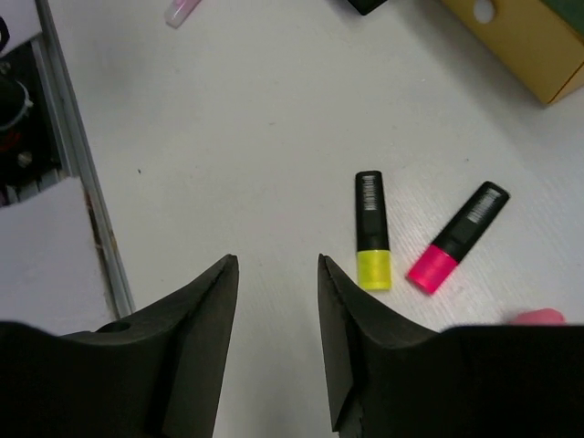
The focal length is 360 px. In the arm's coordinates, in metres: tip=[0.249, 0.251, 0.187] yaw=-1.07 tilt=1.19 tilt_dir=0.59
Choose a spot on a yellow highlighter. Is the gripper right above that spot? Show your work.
Yellow highlighter: pixel (374, 255)
Where the gripper would land: (327, 299)
Error right in the image ≈ 0.042 m
Error up in the image ≈ 0.033 m
Image right, in the arm's axes = (cos(yaw), sin(yaw)) = (cos(-1.07), sin(-1.07)) = (0.480, -0.877)
Image up, in the arm's axes = (-sin(yaw), cos(yaw)) = (0.877, 0.480)
Move = error right * image right + error up * image up = 0.042 * (0.480, -0.877) + 0.033 * (0.877, 0.480) = (0.049, -0.021) m
Goal = tip + move = (0.249, 0.251) + (0.049, -0.021) = (0.298, 0.230) m
Distance to move = sqrt(0.049^2 + (-0.021)^2) = 0.053 m
Lined up (within 0.02 m)? 0.053 >= 0.02, so no
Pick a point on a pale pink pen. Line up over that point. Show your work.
Pale pink pen: pixel (173, 18)
Where the gripper would land: (327, 299)
Error right in the image ≈ -0.176 m
Error up in the image ≈ 0.333 m
Image right, in the arm's axes = (cos(yaw), sin(yaw)) = (cos(-1.07), sin(-1.07)) = (0.480, -0.877)
Image up, in the arm's axes = (-sin(yaw), cos(yaw)) = (0.877, 0.480)
Move = error right * image right + error up * image up = -0.176 * (0.480, -0.877) + 0.333 * (0.877, 0.480) = (0.208, 0.314) m
Goal = tip + move = (0.249, 0.251) + (0.208, 0.314) = (0.457, 0.565) m
Distance to move = sqrt(0.208^2 + 0.314^2) = 0.377 m
Lined up before moving (within 0.02 m)? 0.377 >= 0.02, so no
